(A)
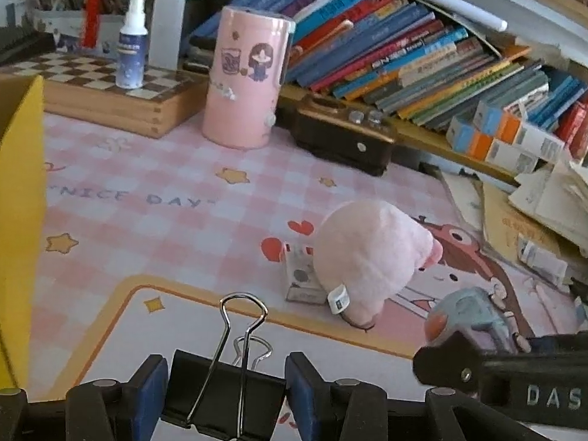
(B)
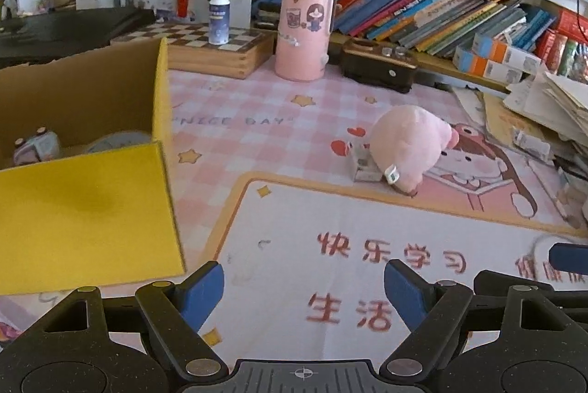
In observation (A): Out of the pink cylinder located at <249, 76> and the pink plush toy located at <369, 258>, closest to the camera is the pink plush toy.
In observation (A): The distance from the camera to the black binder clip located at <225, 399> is 13.8 cm.
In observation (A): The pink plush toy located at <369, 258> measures 7.7 cm across.
